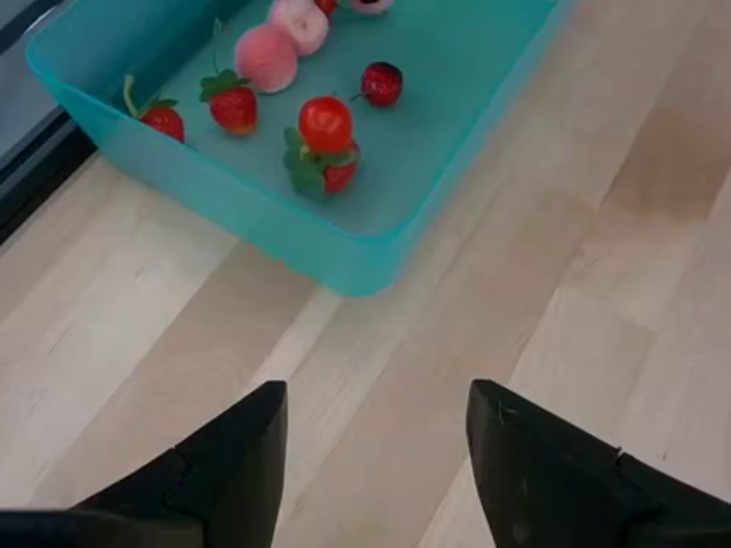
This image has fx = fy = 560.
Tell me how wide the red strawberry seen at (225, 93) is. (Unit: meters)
around 0.023m

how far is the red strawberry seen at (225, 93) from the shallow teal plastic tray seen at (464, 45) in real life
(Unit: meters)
around 0.143m

